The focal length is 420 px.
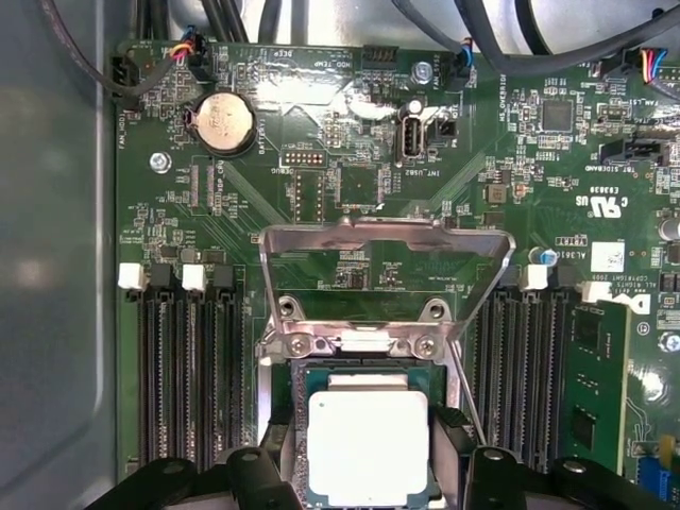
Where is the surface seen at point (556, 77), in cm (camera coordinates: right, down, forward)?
(8.3, -7.0, 15.9)

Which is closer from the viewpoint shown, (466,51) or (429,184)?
(466,51)

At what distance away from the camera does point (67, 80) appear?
12.8 cm

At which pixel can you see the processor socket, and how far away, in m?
[300, 426], 0.149 m

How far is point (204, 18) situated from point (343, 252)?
109 millimetres

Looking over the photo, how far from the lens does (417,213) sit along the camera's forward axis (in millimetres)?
159

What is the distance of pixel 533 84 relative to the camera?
0.521 feet

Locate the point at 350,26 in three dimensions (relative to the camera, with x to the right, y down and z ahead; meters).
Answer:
(0.005, -0.095, 0.169)

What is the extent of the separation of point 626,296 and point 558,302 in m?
0.032

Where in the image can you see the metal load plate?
[383, 238]

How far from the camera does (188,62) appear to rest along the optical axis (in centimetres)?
14.0

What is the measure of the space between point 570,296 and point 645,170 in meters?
0.060

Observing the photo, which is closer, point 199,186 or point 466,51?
point 466,51

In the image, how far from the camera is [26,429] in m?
0.113

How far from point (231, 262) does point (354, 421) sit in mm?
72

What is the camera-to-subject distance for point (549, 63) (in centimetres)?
14.9

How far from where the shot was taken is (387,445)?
0.142 metres

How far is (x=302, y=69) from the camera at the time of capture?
155 mm
